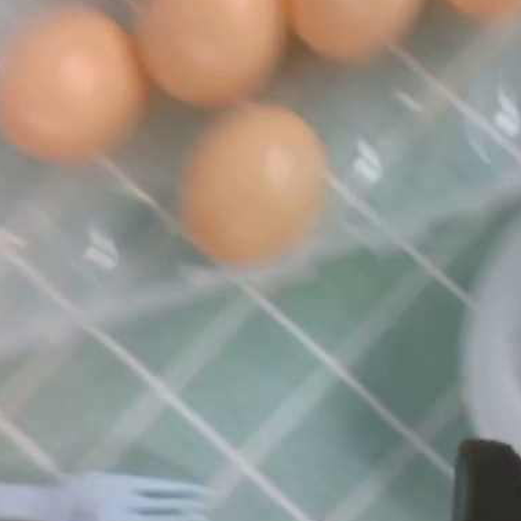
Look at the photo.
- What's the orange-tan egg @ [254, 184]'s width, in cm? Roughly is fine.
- 4cm
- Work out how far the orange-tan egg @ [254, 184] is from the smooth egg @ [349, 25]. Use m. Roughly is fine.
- 0.06m
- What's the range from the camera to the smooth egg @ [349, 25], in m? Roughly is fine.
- 0.25m
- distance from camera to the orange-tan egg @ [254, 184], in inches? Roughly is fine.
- 10in
